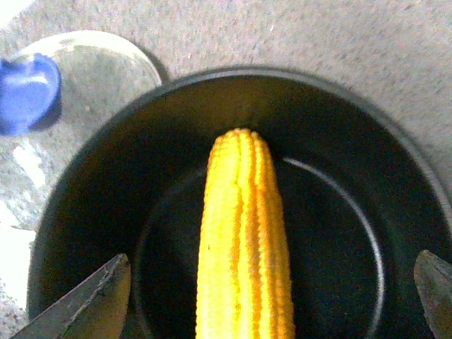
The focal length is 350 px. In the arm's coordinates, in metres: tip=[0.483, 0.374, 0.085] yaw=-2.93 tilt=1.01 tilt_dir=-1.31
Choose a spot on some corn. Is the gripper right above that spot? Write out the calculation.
Corn: at (243, 259)
Going straight down, the gripper lands at: (270, 298)
Error right in the image ≈ -0.012 m
Error up in the image ≈ 0.016 m
Image right, in the arm's axes = (cos(yaw), sin(yaw)) = (cos(-2.93), sin(-2.93)) = (-0.978, -0.210)
Image up, in the arm's axes = (-sin(yaw), cos(yaw)) = (0.210, -0.978)
Move = error right × image right + error up × image up = -0.012 × (-0.978, -0.210) + 0.016 × (0.210, -0.978) = (0.015, -0.013) m
Goal = tip + move = (0.483, 0.374) + (0.015, -0.013) = (0.498, 0.361) m
Length of the move = √(0.015² + (-0.013)²) = 0.01985 m
Lined up (within 0.02 m)? 0.01985 < 0.02, so yes
